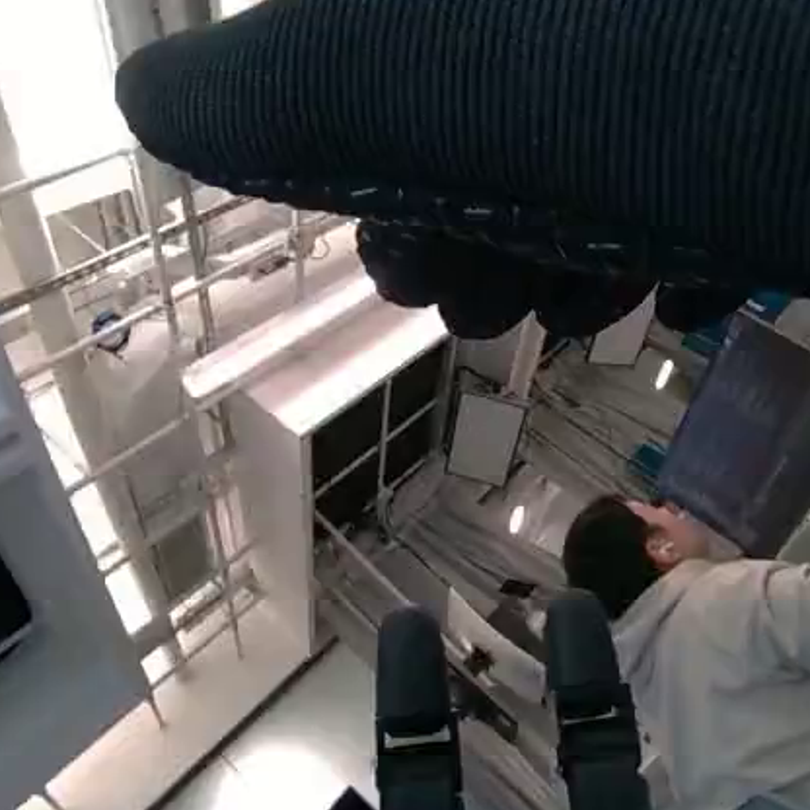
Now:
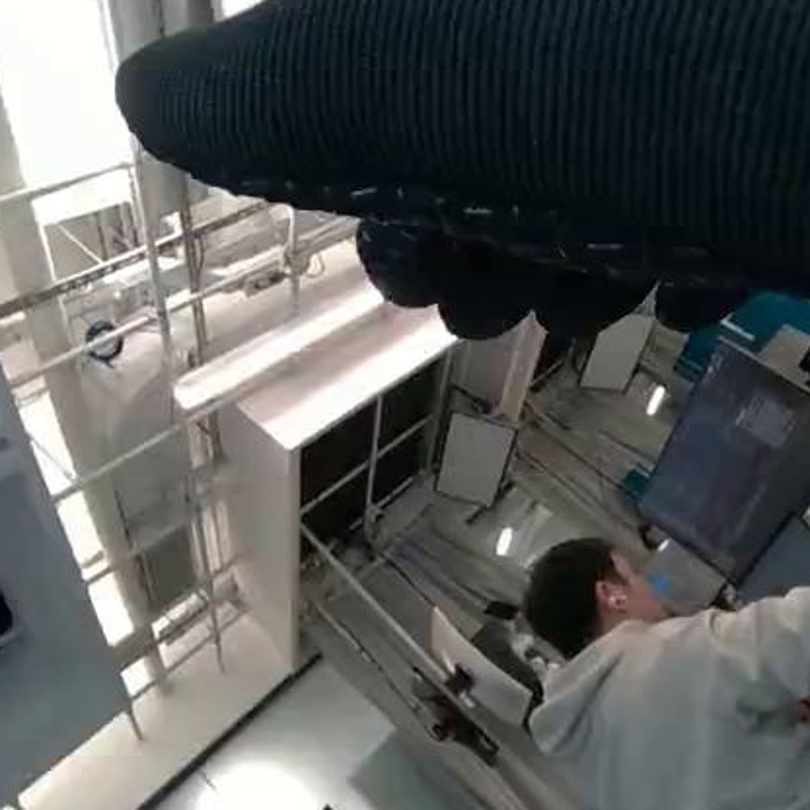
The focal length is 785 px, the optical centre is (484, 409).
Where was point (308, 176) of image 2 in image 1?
on the gripper
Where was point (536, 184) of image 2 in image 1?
on the gripper
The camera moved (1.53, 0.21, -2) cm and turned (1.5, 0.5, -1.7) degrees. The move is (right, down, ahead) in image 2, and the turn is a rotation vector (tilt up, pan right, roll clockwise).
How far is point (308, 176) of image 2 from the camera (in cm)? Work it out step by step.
In image 1: it moves with the camera, so can't triangulate
Depth by eye ≈ 8.3 cm
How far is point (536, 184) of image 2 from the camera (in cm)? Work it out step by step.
In image 1: it moves with the camera, so can't triangulate
Depth by eye ≈ 7.0 cm
